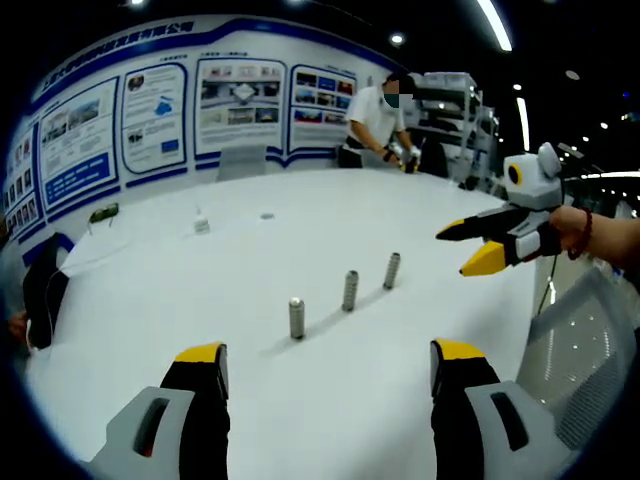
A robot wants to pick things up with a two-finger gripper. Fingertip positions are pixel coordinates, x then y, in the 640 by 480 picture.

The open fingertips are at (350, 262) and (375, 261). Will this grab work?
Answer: No

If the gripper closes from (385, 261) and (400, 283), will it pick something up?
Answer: Yes

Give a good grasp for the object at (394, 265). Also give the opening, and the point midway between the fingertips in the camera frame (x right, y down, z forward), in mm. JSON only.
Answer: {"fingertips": [[382, 264], [401, 280]], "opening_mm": 46, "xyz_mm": [98, 40, 302]}

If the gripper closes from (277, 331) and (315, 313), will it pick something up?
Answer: Yes

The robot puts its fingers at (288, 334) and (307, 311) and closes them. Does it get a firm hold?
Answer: Yes

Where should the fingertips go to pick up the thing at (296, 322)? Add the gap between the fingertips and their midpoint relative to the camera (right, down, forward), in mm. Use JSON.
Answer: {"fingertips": [[285, 316], [310, 327]], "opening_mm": 31, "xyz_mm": [-29, 80, 211]}

